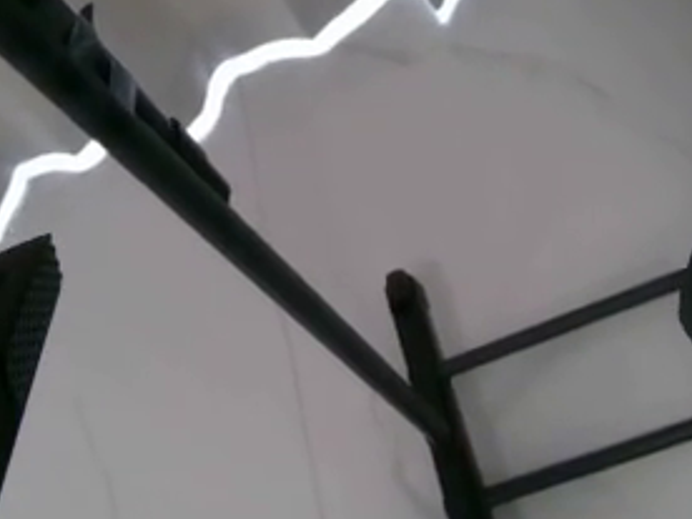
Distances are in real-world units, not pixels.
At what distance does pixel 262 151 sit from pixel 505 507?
22.91 inches

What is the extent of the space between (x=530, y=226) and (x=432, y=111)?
0.22 metres

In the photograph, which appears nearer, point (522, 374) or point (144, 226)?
point (522, 374)

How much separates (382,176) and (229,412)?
0.34 metres

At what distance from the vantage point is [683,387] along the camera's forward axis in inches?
29.96

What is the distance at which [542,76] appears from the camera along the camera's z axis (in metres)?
0.99

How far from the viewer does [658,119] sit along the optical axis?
0.90 m

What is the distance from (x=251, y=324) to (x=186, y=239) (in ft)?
0.60

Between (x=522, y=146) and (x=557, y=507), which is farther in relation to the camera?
(x=522, y=146)

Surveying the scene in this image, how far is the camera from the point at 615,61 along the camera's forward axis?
956 millimetres

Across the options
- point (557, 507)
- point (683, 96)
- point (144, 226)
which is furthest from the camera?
point (144, 226)

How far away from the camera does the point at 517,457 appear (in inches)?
30.98

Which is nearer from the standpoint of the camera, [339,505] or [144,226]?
[339,505]

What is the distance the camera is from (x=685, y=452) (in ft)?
2.40

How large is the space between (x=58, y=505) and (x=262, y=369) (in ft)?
1.01

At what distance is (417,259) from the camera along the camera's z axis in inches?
36.96

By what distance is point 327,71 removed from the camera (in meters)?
1.14

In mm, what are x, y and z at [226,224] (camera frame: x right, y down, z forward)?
(-70, -20, 469)

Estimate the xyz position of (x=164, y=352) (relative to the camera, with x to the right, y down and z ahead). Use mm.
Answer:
(-233, 118, 1019)

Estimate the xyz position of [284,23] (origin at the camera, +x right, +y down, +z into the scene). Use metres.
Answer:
(-0.088, -0.330, 1.138)

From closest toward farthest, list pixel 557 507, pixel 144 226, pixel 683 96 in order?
pixel 557 507 → pixel 683 96 → pixel 144 226

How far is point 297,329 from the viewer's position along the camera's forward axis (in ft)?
3.15

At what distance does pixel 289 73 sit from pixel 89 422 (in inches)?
21.79
